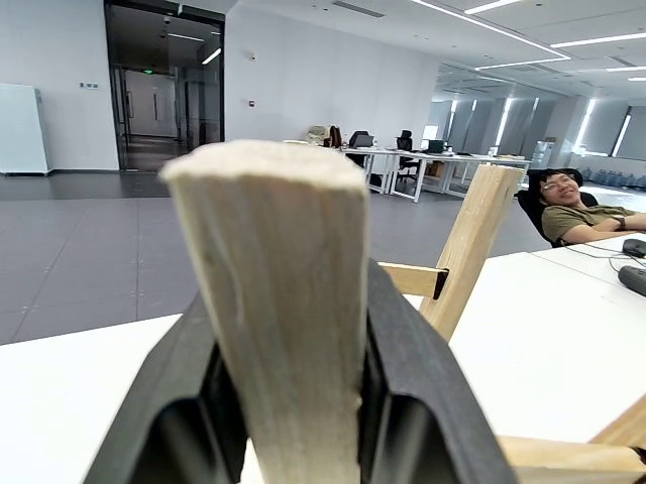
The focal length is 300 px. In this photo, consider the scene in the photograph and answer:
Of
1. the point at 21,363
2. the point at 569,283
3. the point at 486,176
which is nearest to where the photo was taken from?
the point at 486,176

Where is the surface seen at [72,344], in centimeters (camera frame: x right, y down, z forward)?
(-28.8, 10.3, 35.4)

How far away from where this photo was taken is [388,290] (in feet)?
0.227

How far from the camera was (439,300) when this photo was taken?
212mm

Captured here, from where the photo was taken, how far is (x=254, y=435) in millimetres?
67

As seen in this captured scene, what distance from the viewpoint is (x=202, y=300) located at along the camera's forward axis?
6.7 cm

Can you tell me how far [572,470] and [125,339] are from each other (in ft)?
1.393

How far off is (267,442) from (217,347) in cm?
2.6

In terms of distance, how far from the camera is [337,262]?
5.4 cm

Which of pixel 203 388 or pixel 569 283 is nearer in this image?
pixel 203 388

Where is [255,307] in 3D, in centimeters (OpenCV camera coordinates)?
(-1.2, 0.9, 5.5)

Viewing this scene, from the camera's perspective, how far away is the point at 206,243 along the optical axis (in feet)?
0.173

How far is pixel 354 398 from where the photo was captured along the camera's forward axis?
0.206ft

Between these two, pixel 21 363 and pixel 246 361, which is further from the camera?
pixel 21 363

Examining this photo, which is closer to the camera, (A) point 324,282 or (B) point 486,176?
(A) point 324,282

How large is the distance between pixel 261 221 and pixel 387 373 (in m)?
0.035

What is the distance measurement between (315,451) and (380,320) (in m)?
0.033

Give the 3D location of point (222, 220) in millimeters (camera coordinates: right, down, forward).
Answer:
(-17, -6, 51)

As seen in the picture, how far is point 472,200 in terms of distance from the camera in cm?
19.0

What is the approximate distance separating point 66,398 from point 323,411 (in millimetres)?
348

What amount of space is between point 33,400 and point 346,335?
0.374 meters

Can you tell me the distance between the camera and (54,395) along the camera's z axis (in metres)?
0.290

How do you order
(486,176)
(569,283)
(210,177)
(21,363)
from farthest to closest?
(569,283)
(21,363)
(486,176)
(210,177)
